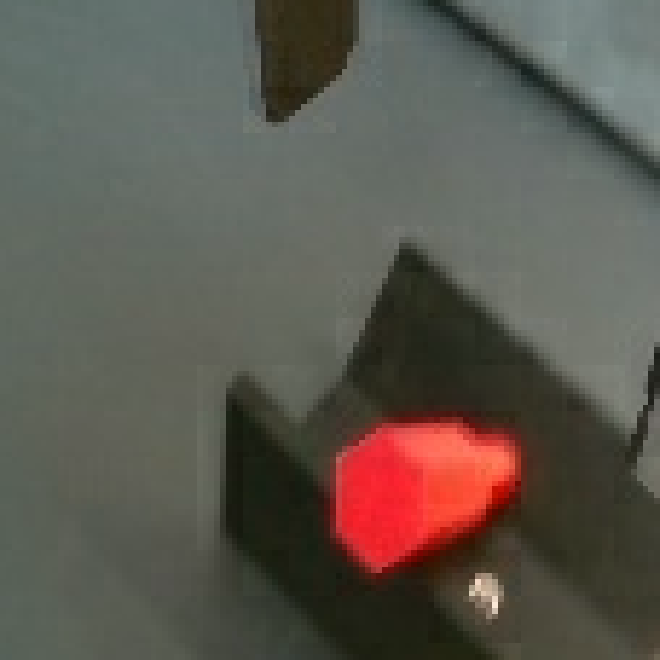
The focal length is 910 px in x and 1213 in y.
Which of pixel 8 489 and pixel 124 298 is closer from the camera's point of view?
pixel 8 489

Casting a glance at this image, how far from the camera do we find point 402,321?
294mm

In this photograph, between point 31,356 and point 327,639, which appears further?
point 31,356

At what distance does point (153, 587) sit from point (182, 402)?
5.2 cm

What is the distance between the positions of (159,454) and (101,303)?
0.052m

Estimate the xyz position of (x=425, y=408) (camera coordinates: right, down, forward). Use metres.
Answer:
(0.031, 0.019, 0.290)

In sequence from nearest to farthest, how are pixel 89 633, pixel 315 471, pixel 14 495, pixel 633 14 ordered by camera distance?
1. pixel 315 471
2. pixel 89 633
3. pixel 14 495
4. pixel 633 14

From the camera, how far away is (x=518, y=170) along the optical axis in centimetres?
38.5

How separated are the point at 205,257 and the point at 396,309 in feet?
0.253

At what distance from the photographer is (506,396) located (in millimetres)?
279

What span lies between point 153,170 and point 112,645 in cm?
15.1

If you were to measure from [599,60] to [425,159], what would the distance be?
0.093m

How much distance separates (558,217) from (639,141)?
0.055m

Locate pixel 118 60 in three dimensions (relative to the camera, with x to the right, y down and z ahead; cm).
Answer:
(-8.5, -8.2, 38.5)

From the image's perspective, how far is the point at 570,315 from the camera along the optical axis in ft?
1.126

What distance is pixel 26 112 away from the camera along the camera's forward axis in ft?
1.183

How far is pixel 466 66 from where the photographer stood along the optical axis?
1.381 ft

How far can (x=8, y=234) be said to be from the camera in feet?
1.067

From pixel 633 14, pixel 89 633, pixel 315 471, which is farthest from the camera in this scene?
pixel 633 14

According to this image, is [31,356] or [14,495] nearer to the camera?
[14,495]

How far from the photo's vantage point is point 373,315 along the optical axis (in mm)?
298

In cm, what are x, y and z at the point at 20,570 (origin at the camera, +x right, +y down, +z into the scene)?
(-8.6, 5.1, 25.8)

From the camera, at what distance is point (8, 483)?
0.893 feet
